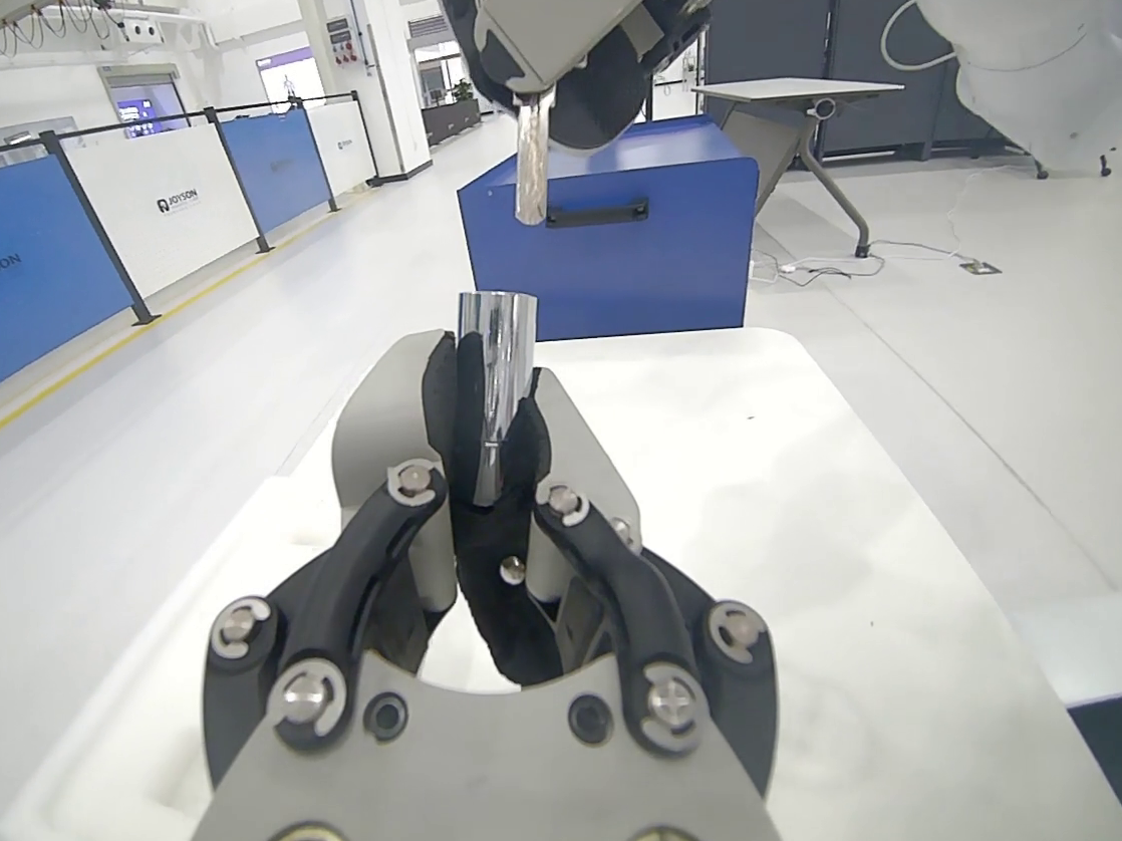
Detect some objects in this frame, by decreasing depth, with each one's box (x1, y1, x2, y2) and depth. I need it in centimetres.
1. white barrier panel: [307, 100, 376, 196], 525.2 cm
2. blue barrier panel: [222, 108, 330, 233], 435.6 cm
3. white barrier panel: [67, 124, 257, 297], 331.9 cm
4. blue box: [459, 116, 758, 340], 65.4 cm

